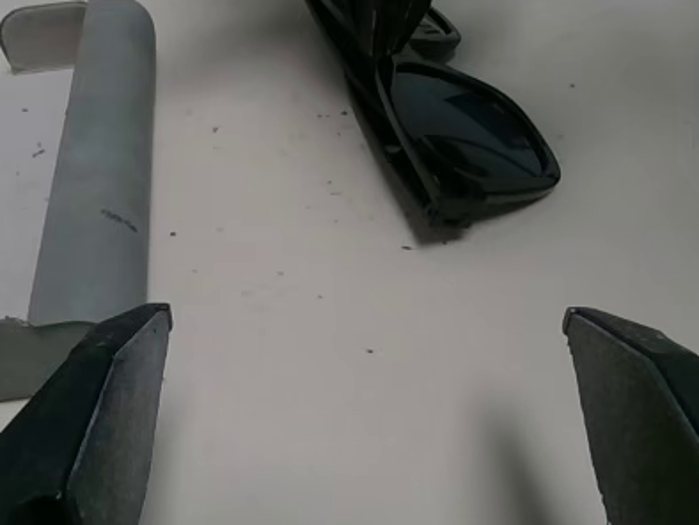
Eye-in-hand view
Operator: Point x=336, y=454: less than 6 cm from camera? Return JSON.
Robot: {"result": false}
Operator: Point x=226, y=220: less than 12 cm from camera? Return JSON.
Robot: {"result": false}
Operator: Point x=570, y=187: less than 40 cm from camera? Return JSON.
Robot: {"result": true}
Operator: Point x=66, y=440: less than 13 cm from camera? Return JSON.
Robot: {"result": true}
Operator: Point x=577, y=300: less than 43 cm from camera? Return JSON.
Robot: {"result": true}
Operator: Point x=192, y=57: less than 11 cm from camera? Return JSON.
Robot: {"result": false}
